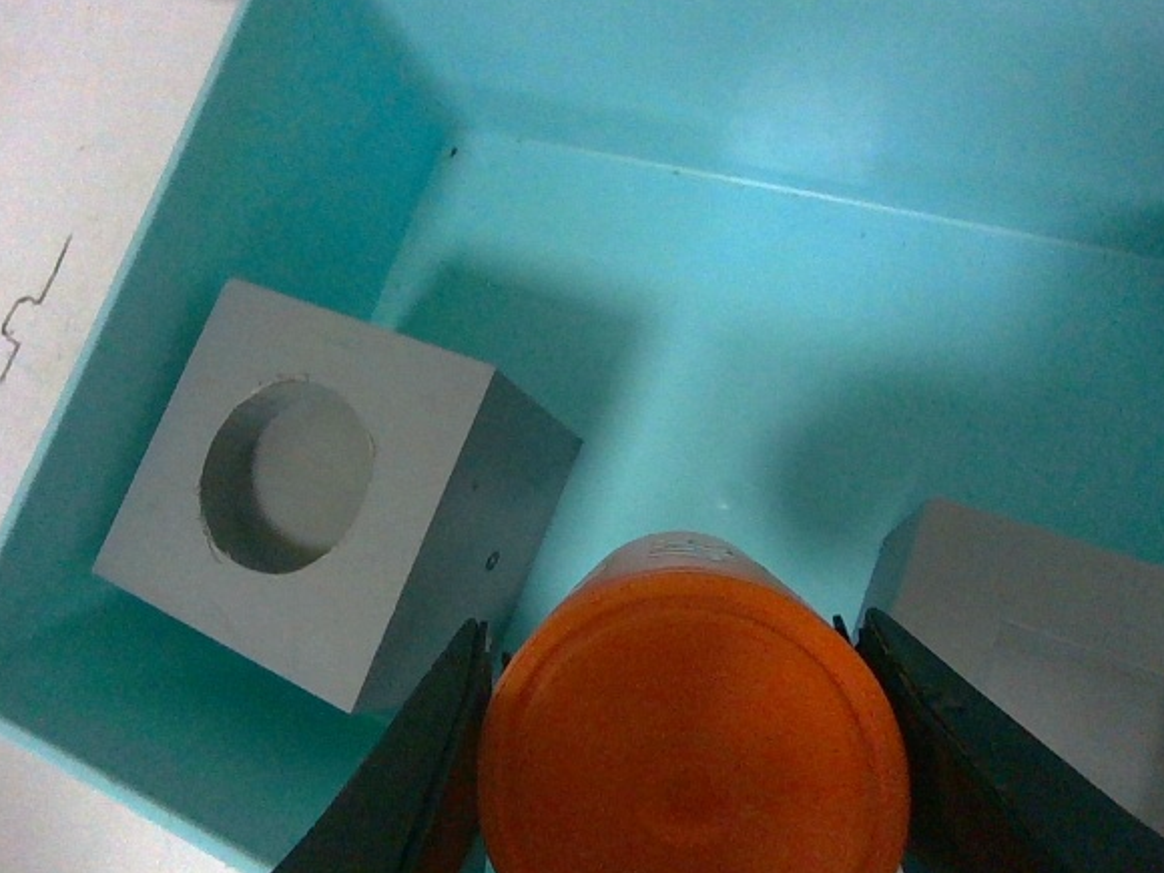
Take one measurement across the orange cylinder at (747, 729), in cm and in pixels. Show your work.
Physical size ≈ 4.2 cm
Opposite edges: (484, 729), (898, 729)
Size in the image = 898 − 484 = 414 px
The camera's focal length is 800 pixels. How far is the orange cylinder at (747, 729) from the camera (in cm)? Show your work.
Distance = focal length × physical size ÷ size in the image = 800 × 4.2 ÷ 414 = 8.1 cm
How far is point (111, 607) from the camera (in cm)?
22.7
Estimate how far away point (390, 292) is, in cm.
30.6
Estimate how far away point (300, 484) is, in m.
0.22
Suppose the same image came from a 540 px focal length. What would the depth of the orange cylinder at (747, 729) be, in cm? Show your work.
Distance = focal length × physical size ÷ size in the image = 540 × 4.2 ÷ 414 = 5.5 cm
